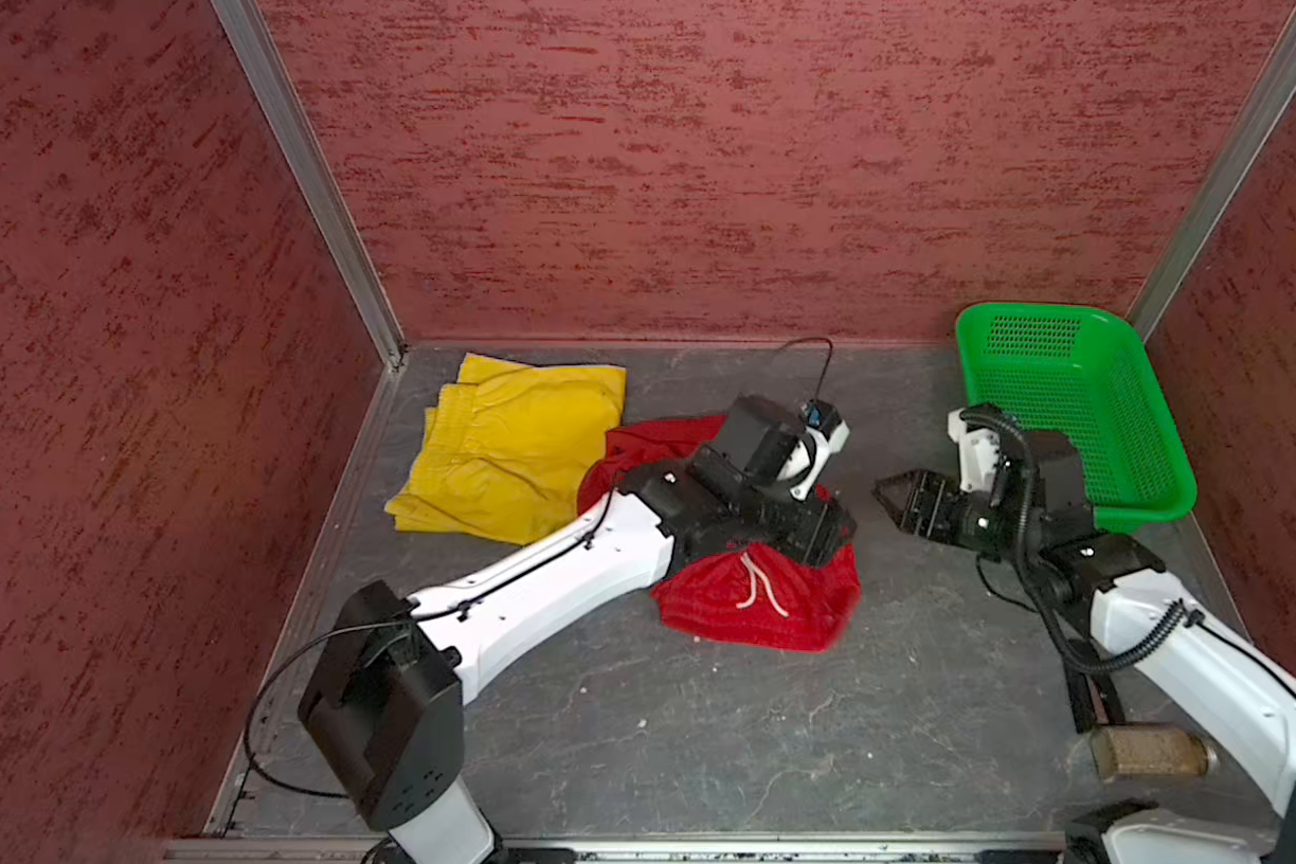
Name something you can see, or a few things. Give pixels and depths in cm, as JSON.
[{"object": "small wooden block", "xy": [1118, 751], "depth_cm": 80.0}]
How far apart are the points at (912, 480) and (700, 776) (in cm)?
39.4
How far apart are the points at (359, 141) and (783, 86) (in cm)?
55.0
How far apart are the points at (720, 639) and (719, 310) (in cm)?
52.6
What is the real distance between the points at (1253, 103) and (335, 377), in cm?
126.4
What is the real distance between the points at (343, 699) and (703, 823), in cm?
45.9
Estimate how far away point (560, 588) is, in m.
0.505
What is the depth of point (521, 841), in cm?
79.5
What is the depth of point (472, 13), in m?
0.867
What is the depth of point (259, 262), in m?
0.928
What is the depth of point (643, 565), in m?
0.557
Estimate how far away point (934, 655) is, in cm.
91.6
